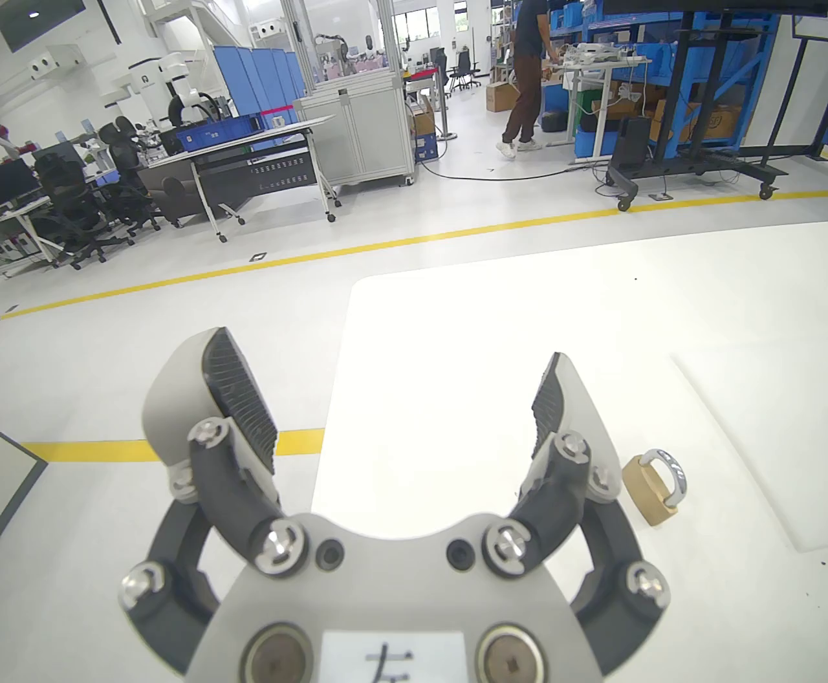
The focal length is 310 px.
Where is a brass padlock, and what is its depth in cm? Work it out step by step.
Pixel: (651, 487)
Opposite edges: (641, 455), (673, 514)
Span in pixels = √((673 - 641)² + (514 - 455)²) = 67 px
Real span ≈ 4.4 cm
Distance = focal length × real span / span in pixels = 310 × 4.4 / 67 = 20.4 cm
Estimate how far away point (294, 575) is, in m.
0.056
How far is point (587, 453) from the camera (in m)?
0.082
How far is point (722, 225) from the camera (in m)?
1.600
